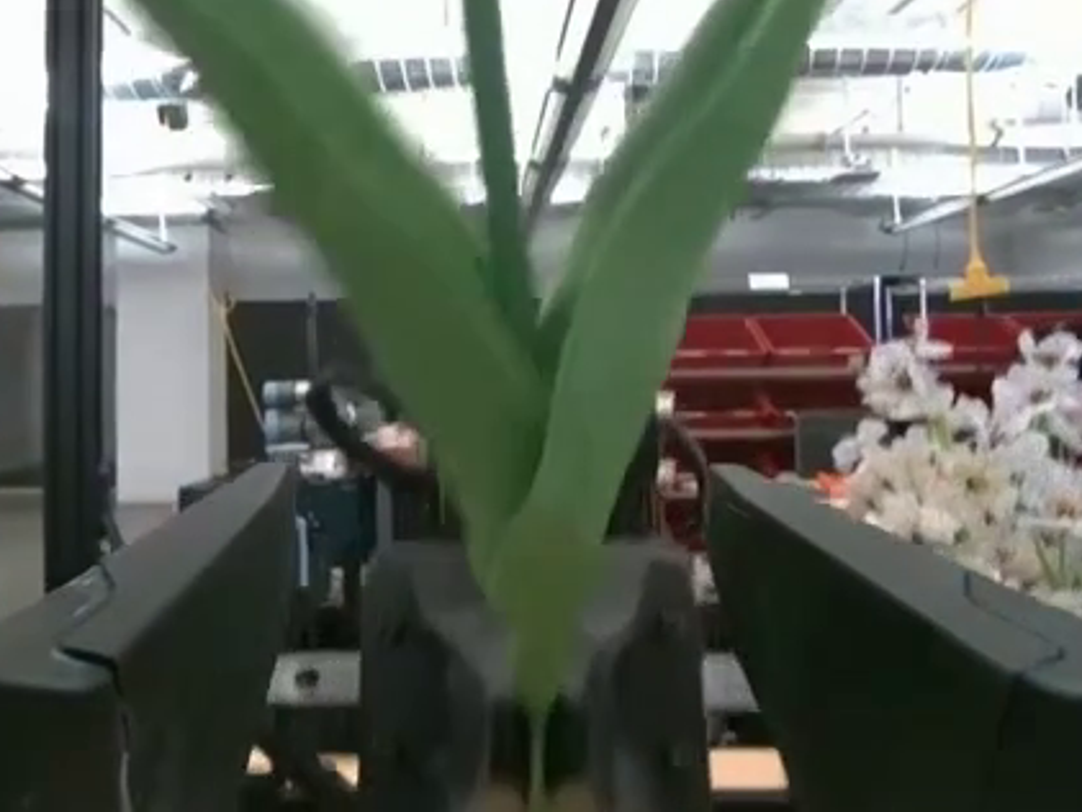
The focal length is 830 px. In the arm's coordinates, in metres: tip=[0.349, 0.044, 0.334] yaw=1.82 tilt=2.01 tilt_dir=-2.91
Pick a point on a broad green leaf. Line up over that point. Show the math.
Broad green leaf: pixel (713, 119)
Spot straight below the gripper: (510, 678)
Gap right in the image ~ 0.020 m
Gap up in the image ~ -0.030 m (measured in the arm's xy plane; from this camera angle, the point appears above the landing spot)
Image right, in the arm's axes = (cos(yaw), sin(yaw)) = (cos(1.82), sin(1.82)) = (-0.247, 0.969)
Image up, in the arm's axes = (-sin(yaw), cos(yaw)) = (-0.969, -0.247)
Move = gap right * image right + gap up * image up = 0.020 * (-0.247, 0.969) + (-0.030) * (-0.969, -0.247) = (0.024, 0.027) m
Goal = tip + move = (0.349, 0.044) + (0.024, 0.027) = (0.373, 0.071) m
Distance to move = sqrt(0.024**2 + 0.027**2) = 0.036 m
Lined up to begin with (within 0.02 m)? 0.036 >= 0.02, so no
